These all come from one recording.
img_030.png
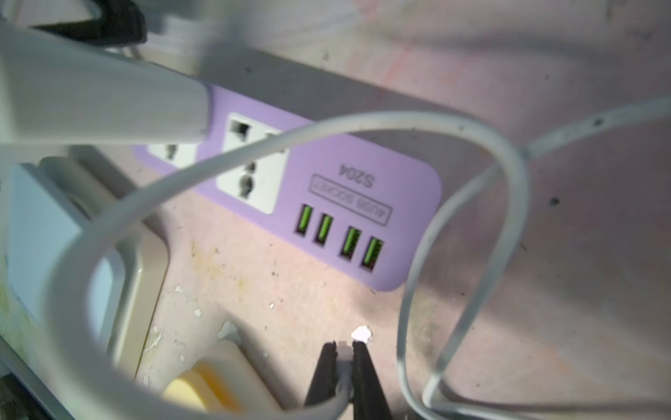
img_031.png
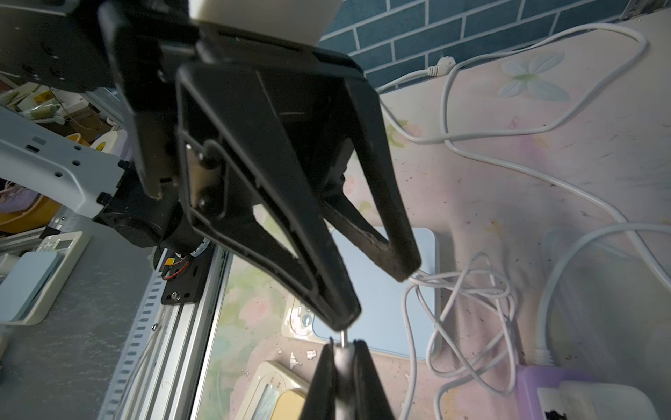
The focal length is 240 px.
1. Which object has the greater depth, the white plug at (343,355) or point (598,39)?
point (598,39)
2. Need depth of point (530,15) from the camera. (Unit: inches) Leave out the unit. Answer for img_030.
3.5
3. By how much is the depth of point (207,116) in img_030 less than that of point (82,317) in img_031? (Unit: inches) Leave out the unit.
12.1
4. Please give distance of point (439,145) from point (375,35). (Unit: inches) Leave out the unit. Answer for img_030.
2.2
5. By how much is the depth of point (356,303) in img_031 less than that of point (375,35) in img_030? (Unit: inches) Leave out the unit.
1.1
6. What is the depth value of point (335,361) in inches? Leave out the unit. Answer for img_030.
3.3
